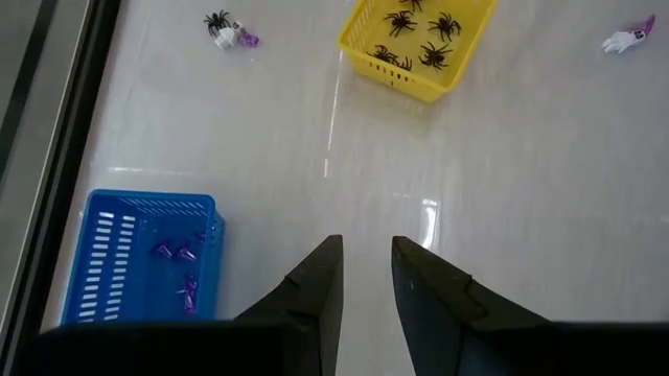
[request] distance from point <506, 96> to the blue basket @ <110, 251>? A rough figure will do.
[reply] about 16 in
[request] From where this photo was taken, how far away is the blue basket @ <110, 251>? A rough figure will do.
[reply] about 12 in
[request] What depth does the camera see point <59, 198> at? A rough figure will do.
[reply] about 13 in
[request] Report the depth value at point <221, 301>. A rough figure will do.
[reply] about 13 in
[request] From the camera, how far is point <240, 74>? A rough figure will do.
[reply] about 14 in
[request] Can you measure point <487, 130> to point <221, 301>? A rough figure will do.
[reply] about 12 in
[request] what is distance of point <271, 240> to the camera
A rough figure will do.
[reply] about 13 in
[request] Looking at this photo, what's the depth of point <506, 96>? A rough figure will do.
[reply] about 13 in
